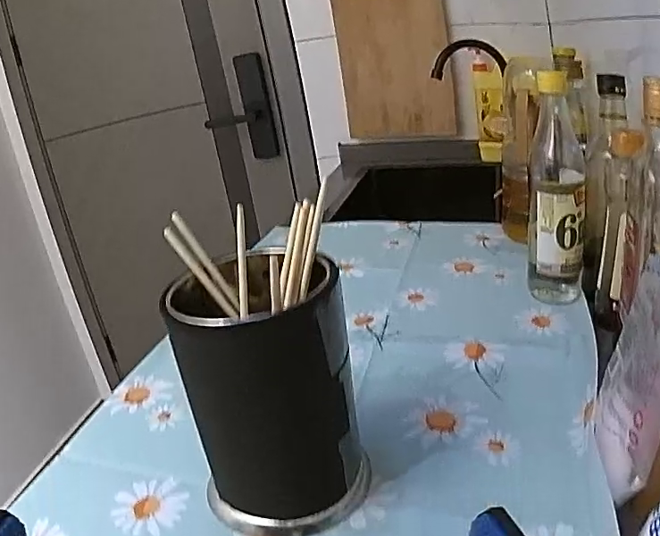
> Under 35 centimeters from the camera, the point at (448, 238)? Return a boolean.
false
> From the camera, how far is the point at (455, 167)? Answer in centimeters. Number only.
119.7
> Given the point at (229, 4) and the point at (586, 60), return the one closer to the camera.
point at (586, 60)
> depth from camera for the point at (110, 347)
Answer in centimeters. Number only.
184.9
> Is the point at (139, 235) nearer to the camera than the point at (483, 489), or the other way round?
point at (483, 489)
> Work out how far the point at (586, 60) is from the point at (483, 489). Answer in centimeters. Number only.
72.0
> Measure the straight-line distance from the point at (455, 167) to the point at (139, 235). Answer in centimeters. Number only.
96.2
